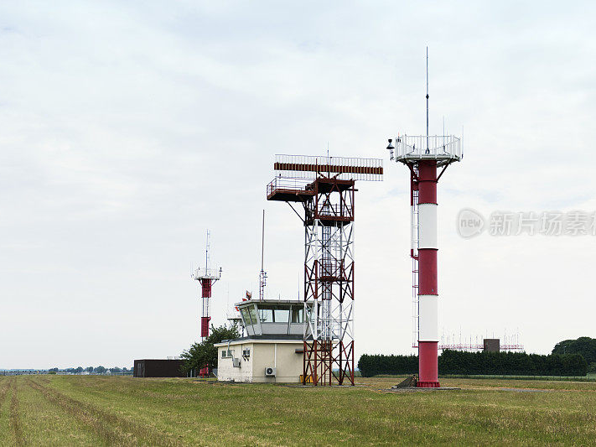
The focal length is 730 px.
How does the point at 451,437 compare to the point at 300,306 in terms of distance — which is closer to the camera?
the point at 451,437

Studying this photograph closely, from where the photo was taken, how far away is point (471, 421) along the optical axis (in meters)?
28.7

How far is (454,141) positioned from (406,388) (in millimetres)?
20058

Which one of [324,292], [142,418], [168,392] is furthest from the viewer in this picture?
[324,292]

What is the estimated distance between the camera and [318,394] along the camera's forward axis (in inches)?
1920

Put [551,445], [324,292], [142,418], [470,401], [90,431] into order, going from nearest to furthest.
1. [551,445]
2. [90,431]
3. [142,418]
4. [470,401]
5. [324,292]

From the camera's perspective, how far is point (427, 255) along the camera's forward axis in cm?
5732

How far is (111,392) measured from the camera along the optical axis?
187ft

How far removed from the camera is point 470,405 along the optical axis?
36527 mm

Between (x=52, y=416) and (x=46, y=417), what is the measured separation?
1.90 feet

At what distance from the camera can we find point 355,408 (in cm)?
3590

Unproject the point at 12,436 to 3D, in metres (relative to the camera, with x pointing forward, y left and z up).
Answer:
(26.07, 10.09, -7.52)

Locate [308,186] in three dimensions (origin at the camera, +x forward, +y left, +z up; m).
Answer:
(70.74, -0.98, 3.56)

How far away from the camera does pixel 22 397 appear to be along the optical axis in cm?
5253

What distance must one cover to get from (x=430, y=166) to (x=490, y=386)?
2265 centimetres

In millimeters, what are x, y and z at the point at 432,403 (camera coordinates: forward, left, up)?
(38177, -7047, -9408)

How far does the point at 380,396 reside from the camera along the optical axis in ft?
152

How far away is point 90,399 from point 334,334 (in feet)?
88.0

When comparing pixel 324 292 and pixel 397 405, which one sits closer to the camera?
pixel 397 405

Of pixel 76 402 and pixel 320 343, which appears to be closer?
pixel 76 402

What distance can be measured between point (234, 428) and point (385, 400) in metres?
15.7

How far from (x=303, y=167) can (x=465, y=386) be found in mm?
25138

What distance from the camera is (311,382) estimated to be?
6868 cm
